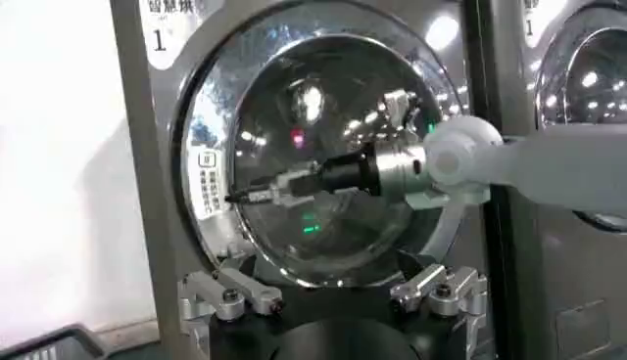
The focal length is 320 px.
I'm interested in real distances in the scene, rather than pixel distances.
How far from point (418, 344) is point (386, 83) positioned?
52.9 centimetres

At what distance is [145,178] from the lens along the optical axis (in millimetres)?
505

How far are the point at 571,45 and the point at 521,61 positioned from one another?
16.2 centimetres

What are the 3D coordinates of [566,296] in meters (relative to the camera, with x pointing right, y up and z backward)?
(0.575, -0.257, -0.731)

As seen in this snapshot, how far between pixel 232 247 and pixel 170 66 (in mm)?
302

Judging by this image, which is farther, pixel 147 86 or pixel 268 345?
pixel 147 86

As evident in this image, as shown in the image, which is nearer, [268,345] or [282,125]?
[268,345]

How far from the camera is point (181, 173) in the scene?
512mm

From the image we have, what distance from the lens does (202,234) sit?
1.706 feet

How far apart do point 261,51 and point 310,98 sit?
4.91 inches

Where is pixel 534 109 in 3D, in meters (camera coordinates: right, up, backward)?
(0.521, 0.178, -0.759)

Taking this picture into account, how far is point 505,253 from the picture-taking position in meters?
0.71

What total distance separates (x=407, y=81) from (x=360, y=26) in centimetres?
14.5

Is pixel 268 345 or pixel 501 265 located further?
pixel 501 265

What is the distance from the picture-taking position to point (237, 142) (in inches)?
21.97

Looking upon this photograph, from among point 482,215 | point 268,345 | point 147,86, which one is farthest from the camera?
point 482,215

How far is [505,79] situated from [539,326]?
56.1cm

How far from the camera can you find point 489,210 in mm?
715

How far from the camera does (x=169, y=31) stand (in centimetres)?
49.5

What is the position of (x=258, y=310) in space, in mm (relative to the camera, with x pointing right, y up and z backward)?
(-47, -105, -268)

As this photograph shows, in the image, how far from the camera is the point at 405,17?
25.26 inches

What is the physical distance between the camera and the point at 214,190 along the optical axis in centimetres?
53.0

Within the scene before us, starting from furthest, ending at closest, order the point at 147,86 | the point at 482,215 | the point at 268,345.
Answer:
the point at 482,215 → the point at 147,86 → the point at 268,345
